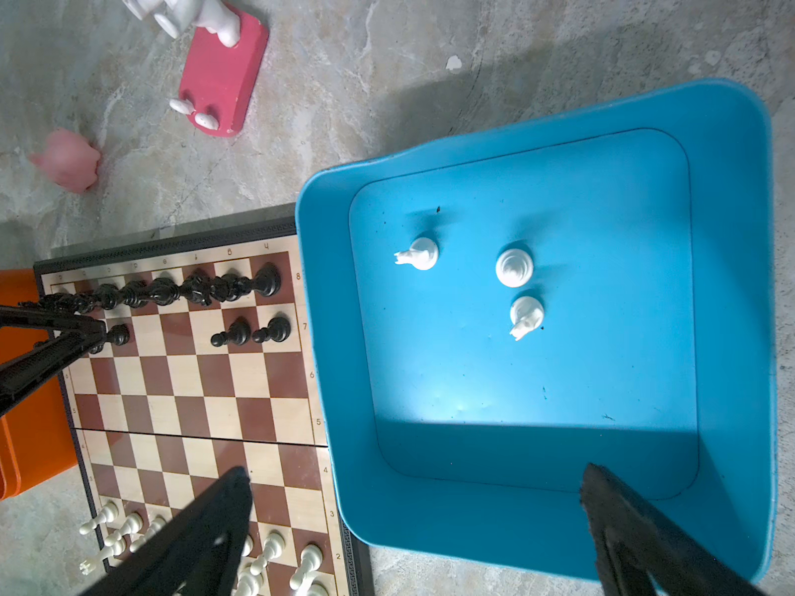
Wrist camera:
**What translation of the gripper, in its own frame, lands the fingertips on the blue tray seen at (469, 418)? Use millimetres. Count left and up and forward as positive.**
-36, -71, 92

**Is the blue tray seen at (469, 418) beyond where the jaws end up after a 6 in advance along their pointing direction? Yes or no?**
no

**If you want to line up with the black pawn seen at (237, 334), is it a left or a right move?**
left

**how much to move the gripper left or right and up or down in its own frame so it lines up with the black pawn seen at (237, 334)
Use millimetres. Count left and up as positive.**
117, -37

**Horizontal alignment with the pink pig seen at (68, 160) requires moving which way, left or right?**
left

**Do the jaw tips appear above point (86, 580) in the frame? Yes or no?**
yes

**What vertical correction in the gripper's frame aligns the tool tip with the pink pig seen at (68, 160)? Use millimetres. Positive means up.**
58

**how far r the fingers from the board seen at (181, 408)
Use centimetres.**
25.1

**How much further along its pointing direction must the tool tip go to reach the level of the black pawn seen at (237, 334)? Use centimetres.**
13.1

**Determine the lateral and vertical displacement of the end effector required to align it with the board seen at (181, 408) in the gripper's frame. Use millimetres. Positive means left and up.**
181, -106

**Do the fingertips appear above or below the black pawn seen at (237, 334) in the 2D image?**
below

